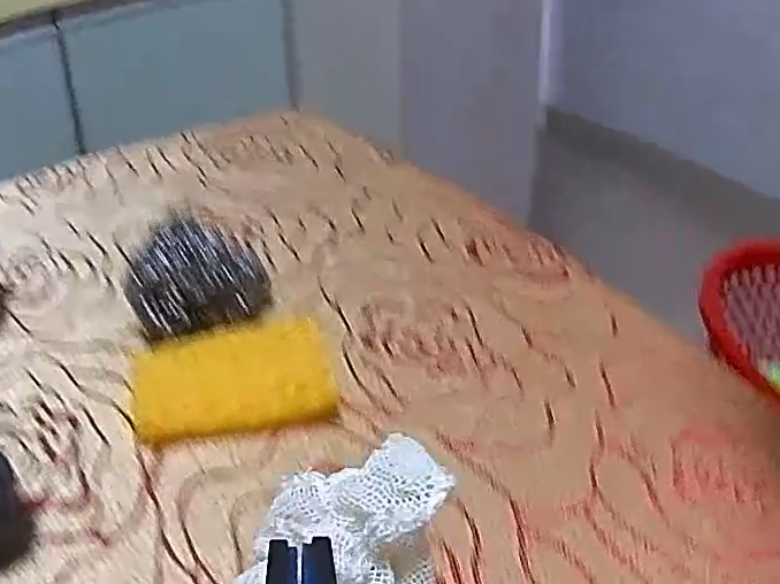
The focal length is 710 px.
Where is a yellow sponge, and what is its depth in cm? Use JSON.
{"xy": [260, 376], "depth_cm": 26.9}
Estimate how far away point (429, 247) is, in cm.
36.5
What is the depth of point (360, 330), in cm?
31.3
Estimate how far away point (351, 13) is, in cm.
94.2
